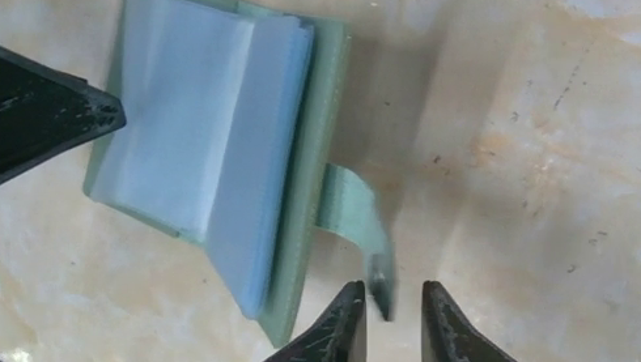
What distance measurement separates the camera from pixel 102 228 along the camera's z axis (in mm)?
290

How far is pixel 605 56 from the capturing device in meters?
0.172

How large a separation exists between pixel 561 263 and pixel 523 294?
0.017 meters

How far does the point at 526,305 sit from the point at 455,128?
0.067m

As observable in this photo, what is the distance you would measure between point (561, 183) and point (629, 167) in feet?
0.072

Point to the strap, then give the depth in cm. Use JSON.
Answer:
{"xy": [356, 211], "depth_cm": 17.6}

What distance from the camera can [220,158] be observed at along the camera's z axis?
23.8cm

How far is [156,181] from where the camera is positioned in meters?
0.261

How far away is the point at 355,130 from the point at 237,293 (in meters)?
0.075

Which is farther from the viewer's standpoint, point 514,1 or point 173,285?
point 173,285

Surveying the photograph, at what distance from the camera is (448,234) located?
0.661ft

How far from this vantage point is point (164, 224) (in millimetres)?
263

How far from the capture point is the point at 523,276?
188 mm

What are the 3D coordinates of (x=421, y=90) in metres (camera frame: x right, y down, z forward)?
(0.037, -0.033, 0.205)

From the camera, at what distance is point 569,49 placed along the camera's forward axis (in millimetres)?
178

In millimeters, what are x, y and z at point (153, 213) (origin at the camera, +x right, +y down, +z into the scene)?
(-73, 15, 265)

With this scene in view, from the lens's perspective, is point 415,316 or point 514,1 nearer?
point 514,1

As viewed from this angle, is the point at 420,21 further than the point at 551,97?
Yes
